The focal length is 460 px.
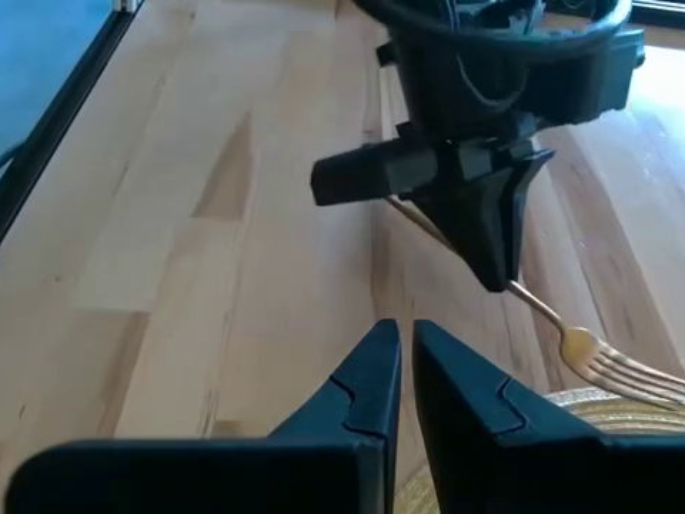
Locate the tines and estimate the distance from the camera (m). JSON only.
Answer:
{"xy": [615, 373], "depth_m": 0.259}

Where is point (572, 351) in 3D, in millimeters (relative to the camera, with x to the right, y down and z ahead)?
(136, 56, 266)

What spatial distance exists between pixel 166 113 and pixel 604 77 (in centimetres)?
30.3

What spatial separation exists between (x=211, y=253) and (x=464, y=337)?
160mm

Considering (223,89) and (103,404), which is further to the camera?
(223,89)

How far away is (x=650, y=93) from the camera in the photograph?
1.463 feet

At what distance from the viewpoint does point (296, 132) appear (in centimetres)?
36.2

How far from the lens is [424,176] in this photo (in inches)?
7.82

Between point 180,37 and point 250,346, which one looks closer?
point 250,346

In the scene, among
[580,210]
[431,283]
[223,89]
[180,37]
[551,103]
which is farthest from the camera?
[180,37]

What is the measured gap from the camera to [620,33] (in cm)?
19.0

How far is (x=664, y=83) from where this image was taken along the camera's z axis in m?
0.46

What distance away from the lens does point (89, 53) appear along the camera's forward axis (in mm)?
402

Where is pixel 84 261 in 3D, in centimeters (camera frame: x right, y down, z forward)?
(-15.0, 0.3, 27.8)

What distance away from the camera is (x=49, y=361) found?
0.24 m

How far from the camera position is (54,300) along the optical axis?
0.26m

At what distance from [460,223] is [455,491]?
0.19 m

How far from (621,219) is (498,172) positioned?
0.16m
